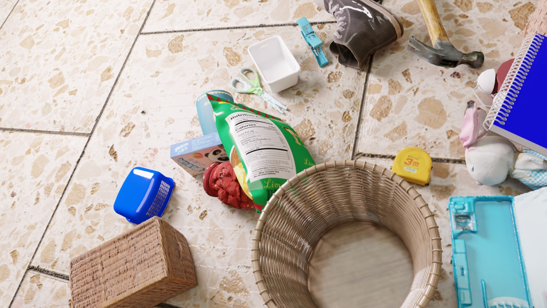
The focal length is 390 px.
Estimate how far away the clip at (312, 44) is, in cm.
84.4
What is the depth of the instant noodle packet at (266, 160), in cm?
68.5
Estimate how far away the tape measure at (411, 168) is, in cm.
67.0
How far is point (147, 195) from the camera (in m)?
0.79
